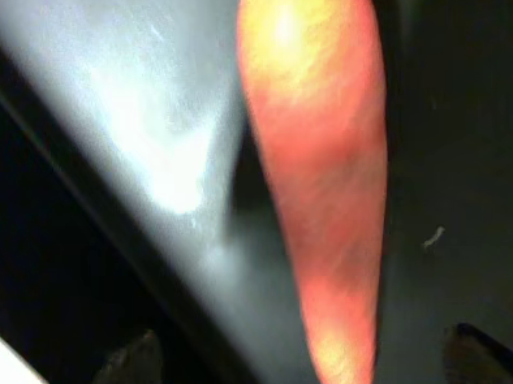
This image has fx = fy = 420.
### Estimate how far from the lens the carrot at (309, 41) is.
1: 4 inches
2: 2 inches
1

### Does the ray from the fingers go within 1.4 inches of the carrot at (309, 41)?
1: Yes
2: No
2

